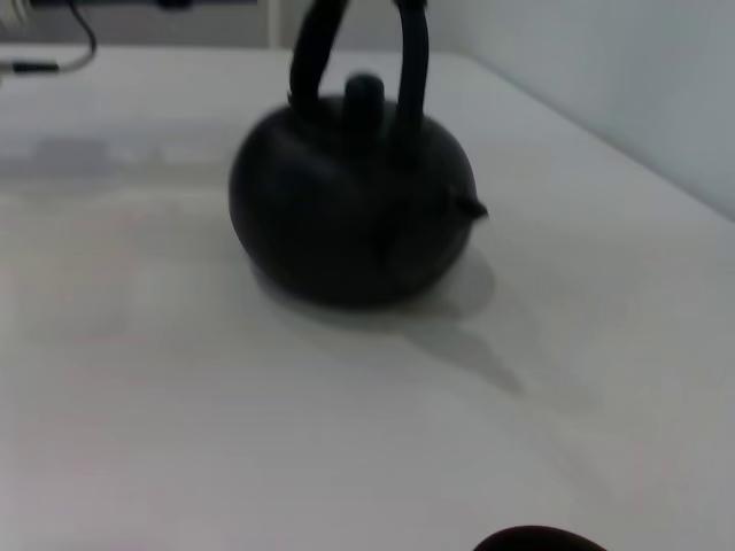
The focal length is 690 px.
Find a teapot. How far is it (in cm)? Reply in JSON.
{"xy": [349, 208], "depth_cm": 31.8}
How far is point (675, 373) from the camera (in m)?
0.341
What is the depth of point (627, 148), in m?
0.592
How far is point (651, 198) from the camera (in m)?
0.521
